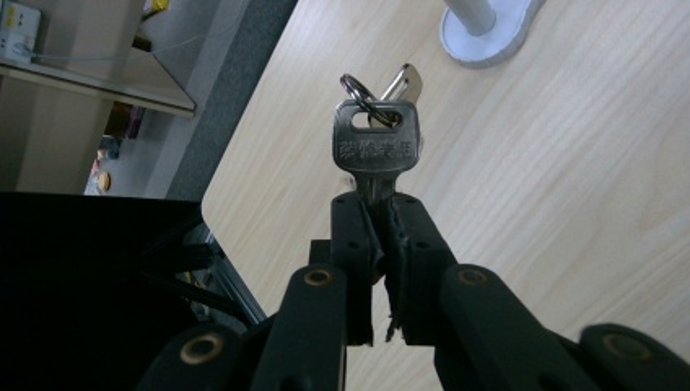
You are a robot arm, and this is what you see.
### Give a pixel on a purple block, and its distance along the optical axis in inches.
This image doesn't seem to have a purple block in it.

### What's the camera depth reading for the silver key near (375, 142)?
3.5 in, roughly.

